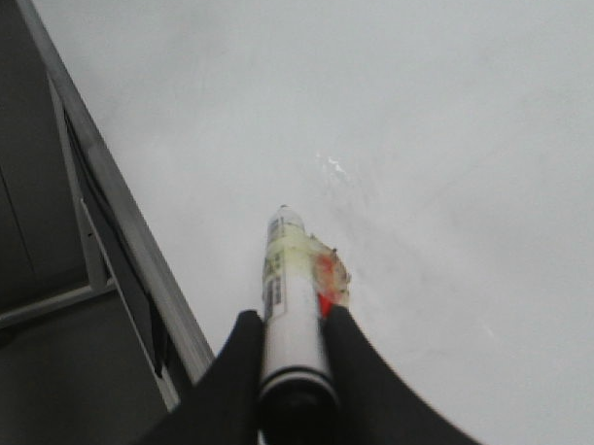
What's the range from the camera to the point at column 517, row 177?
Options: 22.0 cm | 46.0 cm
22.0 cm
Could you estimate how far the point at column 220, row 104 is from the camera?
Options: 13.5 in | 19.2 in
13.5 in
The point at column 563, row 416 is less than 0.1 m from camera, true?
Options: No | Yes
No
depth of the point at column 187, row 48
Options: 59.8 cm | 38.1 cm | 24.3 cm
38.1 cm
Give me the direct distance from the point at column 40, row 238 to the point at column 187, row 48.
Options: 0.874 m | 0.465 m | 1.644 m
0.874 m
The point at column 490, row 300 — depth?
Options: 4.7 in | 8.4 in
8.4 in
